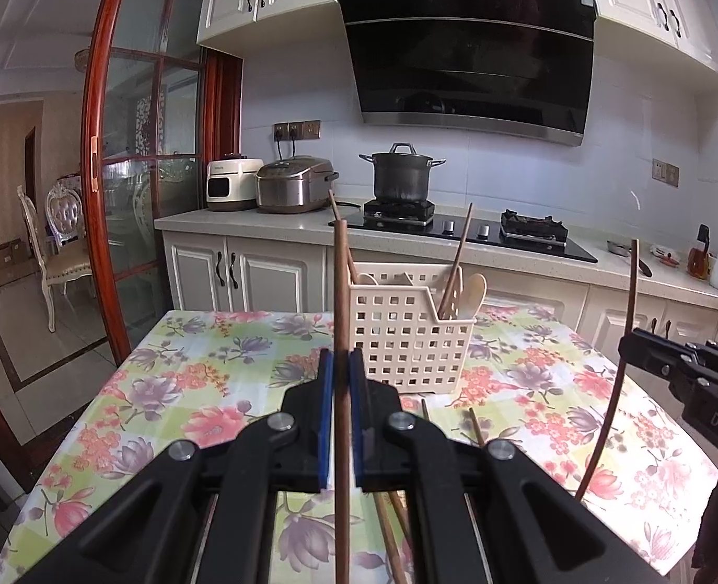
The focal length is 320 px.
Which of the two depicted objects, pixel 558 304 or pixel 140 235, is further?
pixel 140 235

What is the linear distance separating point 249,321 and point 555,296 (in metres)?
0.73

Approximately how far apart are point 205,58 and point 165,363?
163.8 centimetres

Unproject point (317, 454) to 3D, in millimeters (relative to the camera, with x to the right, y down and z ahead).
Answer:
(-9, 38, 69)

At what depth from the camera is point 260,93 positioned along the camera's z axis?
138.9cm

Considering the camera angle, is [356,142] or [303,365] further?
[356,142]

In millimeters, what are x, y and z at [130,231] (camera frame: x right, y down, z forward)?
(-1014, -261, 1155)

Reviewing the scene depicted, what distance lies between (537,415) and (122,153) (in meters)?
1.58

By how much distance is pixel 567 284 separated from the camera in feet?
2.32

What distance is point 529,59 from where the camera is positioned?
0.78m

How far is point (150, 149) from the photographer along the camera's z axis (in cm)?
114.4

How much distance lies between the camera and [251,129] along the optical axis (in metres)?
1.48

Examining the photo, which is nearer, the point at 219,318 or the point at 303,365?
the point at 303,365

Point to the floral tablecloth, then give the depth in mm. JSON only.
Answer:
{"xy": [196, 380], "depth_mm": 384}

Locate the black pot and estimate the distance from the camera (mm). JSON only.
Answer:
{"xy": [403, 171], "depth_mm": 968}

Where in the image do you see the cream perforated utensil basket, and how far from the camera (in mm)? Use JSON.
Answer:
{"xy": [408, 339], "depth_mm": 354}

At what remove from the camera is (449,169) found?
124.3 cm

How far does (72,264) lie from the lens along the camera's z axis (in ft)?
5.41

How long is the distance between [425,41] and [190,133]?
1219 millimetres

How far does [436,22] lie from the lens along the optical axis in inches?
31.02
